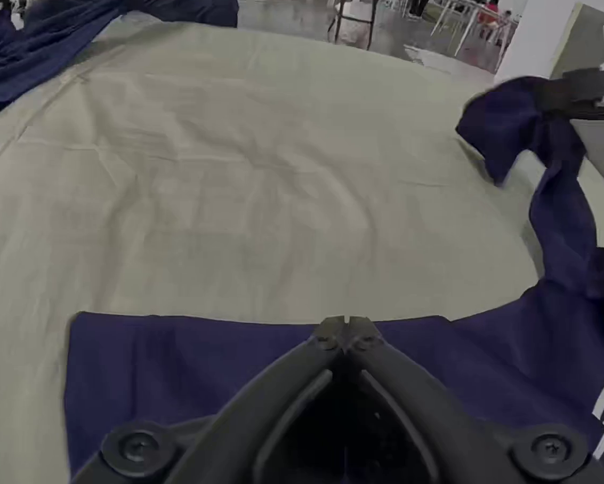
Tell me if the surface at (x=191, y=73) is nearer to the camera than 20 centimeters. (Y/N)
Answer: N
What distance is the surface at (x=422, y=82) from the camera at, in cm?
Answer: Roughly 55.2 centimeters
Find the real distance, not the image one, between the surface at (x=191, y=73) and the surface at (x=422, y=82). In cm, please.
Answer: Roughly 46.9 centimeters
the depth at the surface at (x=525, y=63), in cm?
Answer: Roughly 82.8 centimeters
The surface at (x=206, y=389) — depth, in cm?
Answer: Roughly 13.5 centimeters
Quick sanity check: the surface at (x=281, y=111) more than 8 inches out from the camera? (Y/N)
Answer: Y
